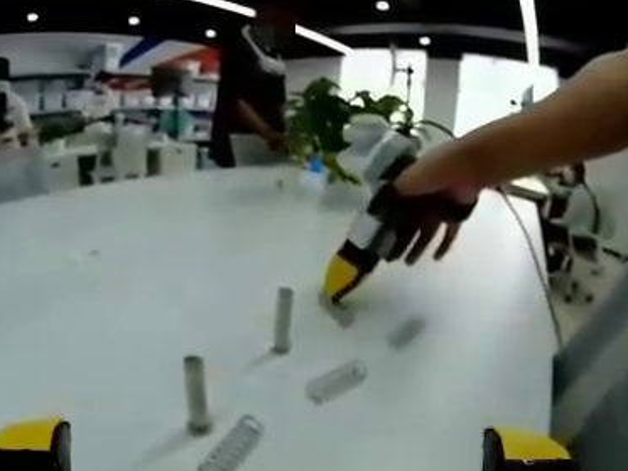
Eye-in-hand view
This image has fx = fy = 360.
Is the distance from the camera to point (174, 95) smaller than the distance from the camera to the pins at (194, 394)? No
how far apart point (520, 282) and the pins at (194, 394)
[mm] 525 mm
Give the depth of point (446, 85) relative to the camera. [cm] 443.7 cm
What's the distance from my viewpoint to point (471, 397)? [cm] 25.4 cm
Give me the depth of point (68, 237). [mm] 516 mm
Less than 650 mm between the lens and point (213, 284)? Yes
